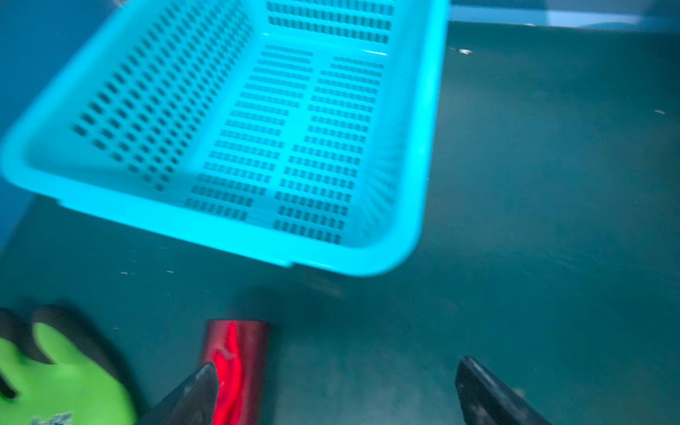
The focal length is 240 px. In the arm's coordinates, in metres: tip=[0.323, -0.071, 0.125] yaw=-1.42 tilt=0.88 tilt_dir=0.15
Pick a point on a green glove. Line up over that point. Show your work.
Green glove: at (62, 387)
Spot straight below the gripper: (333, 355)
Error right in the picture ≈ -0.210 m
Error up in the picture ≈ -0.019 m
Picture right, in the arm's axes = (cos(yaw), sin(yaw)) = (cos(-1.42), sin(-1.42)) = (0.150, -0.989)
Picture up, in the arm's axes = (-sin(yaw), cos(yaw)) = (0.989, 0.150)
Move = error right × picture right + error up × picture up = -0.210 × (0.150, -0.989) + (-0.019) × (0.989, 0.150) = (-0.050, 0.205) m
New position = tip + move = (0.323, -0.071) + (-0.050, 0.205) = (0.273, 0.134) m
Length of the move = √((-0.050)² + 0.205²) = 0.211 m
Lined up already (within 0.02 m)? 0.211 ≥ 0.02, so no
